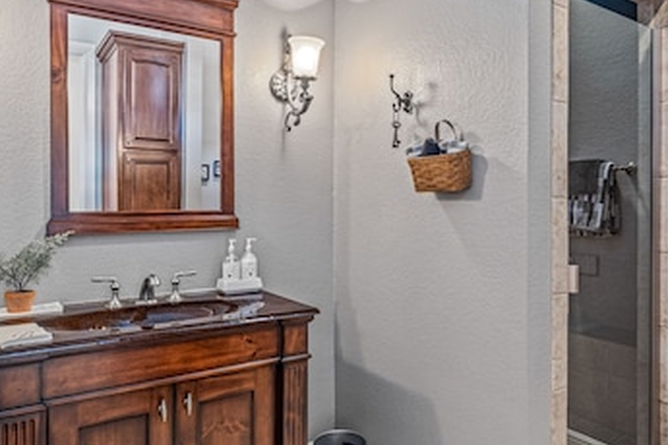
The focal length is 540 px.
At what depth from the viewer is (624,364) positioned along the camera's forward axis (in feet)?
7.55

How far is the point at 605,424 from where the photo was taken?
2.33 meters

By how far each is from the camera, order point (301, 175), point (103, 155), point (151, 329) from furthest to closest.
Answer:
point (301, 175)
point (103, 155)
point (151, 329)

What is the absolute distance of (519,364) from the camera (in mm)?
1719

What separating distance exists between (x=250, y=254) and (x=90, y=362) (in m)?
0.89

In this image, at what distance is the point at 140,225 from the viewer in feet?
7.17

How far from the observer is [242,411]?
1871 millimetres

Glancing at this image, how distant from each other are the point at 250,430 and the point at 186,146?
1.17m

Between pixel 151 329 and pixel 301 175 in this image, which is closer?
pixel 151 329

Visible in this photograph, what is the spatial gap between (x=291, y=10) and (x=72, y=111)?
1.08 metres

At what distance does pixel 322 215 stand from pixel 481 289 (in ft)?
3.31

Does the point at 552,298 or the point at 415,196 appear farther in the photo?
the point at 415,196

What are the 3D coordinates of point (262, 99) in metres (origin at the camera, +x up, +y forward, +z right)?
(0.56, 2.47, -0.32)

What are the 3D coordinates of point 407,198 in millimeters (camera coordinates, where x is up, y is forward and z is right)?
(100, 2238, 313)

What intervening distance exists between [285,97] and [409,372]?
1348 mm

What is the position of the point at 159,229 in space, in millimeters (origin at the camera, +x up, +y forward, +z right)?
(-29, 2227, -702)

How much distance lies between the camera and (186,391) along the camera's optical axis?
1.76 meters

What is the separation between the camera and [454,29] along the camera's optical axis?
1.99 metres

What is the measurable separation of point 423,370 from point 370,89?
4.11 feet

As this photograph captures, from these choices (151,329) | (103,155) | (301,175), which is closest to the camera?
(151,329)

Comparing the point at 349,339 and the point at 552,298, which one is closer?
the point at 552,298

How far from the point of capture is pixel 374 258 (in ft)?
8.01

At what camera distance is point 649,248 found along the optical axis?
7.43 feet
